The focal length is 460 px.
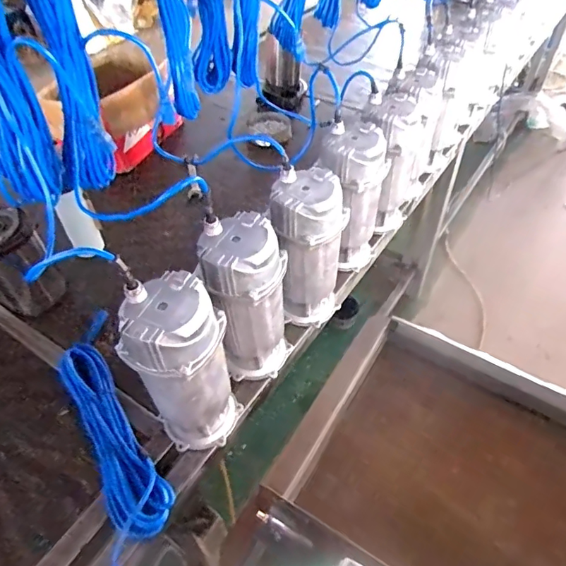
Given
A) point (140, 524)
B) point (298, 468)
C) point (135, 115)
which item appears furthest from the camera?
point (135, 115)

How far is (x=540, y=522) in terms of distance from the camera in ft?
2.709

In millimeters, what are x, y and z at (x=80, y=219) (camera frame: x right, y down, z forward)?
(-462, -145, 1047)

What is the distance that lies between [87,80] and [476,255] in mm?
2056

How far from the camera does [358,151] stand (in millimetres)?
849

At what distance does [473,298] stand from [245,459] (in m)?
1.111

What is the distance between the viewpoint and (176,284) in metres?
0.623

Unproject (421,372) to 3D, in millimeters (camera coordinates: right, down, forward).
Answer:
(295, 192, 979)

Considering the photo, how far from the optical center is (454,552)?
0.855 meters

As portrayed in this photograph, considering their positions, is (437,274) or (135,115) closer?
(135,115)

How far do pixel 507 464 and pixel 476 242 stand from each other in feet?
5.522

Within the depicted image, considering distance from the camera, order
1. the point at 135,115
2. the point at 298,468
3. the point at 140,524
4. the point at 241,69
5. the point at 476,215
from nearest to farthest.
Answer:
the point at 140,524 < the point at 298,468 < the point at 241,69 < the point at 135,115 < the point at 476,215

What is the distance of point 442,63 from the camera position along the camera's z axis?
1.113m

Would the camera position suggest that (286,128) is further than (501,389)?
Yes

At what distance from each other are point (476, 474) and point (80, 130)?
0.952 m

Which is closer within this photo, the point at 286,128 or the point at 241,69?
the point at 241,69

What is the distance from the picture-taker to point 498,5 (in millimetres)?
1384

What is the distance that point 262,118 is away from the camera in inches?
58.37

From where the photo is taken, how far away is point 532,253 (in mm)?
2290

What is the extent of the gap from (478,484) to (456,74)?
936 mm

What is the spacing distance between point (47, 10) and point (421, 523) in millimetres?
1057

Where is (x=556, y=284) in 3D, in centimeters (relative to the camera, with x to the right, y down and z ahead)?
(125.4, 0.8, 210.8)

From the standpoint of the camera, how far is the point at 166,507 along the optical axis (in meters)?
0.675
